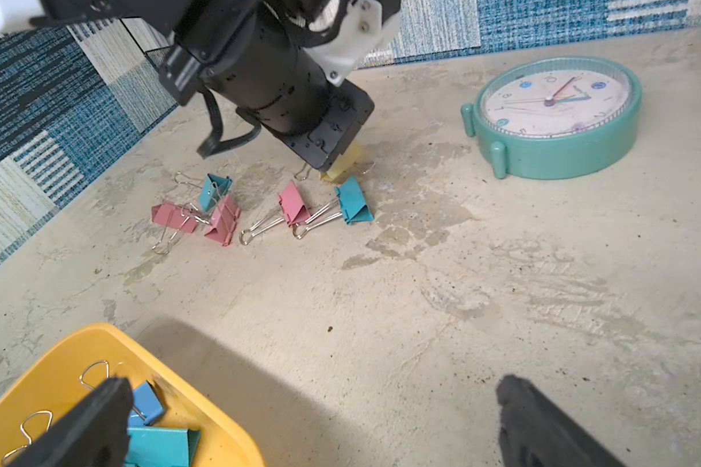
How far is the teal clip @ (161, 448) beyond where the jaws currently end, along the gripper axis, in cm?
9.6cm

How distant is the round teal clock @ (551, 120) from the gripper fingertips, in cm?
32.4cm

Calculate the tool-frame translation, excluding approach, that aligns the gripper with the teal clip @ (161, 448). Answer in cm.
Left: 10.5cm, down: 17.9cm

